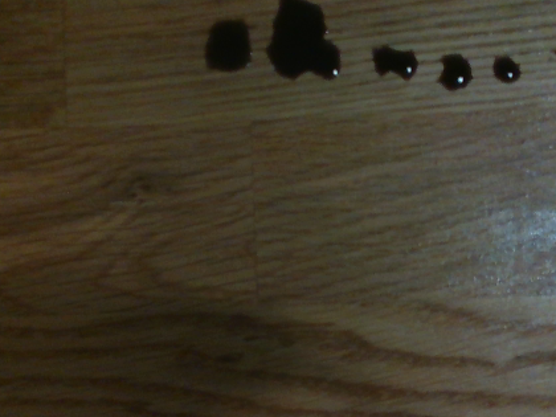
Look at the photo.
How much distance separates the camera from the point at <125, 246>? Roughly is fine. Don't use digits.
Two hundred thirty-seven millimetres
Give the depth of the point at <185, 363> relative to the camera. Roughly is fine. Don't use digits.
Two hundred thirty-four millimetres
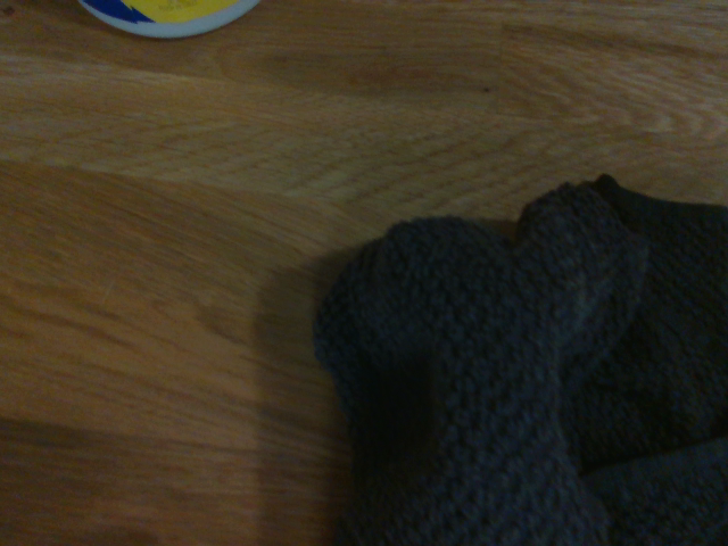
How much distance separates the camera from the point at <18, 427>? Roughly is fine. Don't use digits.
Two hundred fifty-six millimetres
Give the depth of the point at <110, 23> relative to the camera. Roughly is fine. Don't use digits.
Three hundred three millimetres
